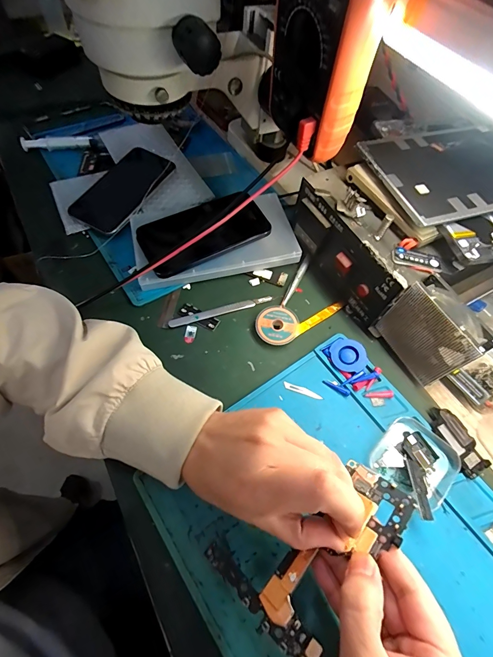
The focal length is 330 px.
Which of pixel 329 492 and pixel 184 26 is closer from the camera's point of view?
pixel 329 492

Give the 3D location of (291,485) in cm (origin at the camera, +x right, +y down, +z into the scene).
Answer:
(2.4, 8.2, 17.1)

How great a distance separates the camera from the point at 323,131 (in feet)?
0.863

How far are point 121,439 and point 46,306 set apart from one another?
13.8 centimetres

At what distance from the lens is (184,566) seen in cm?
24.6

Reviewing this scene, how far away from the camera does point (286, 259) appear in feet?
1.258

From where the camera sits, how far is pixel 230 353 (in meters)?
0.342

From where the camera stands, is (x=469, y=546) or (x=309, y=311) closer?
(x=469, y=546)

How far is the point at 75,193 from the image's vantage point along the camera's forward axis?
41.3 cm

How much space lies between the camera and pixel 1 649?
0.261 metres

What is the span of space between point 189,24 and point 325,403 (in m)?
0.344

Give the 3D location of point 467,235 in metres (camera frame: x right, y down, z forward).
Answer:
(0.199, -0.084, 0.295)

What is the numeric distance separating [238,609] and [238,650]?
0.022 meters

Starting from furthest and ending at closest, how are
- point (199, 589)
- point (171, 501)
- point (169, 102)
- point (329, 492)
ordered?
point (169, 102) → point (171, 501) → point (199, 589) → point (329, 492)

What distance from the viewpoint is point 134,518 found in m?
0.263

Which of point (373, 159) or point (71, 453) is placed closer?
point (71, 453)

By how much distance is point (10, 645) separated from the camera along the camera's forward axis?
267 millimetres

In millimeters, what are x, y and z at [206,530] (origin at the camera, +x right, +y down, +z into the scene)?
(-32, 161, 260)

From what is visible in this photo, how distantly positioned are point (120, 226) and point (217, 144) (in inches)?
9.04

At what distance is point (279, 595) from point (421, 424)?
0.192 meters

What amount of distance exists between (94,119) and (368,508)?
2.060 ft

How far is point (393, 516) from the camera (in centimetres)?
22.3

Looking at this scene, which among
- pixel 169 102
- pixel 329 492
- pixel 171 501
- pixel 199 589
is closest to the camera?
pixel 329 492
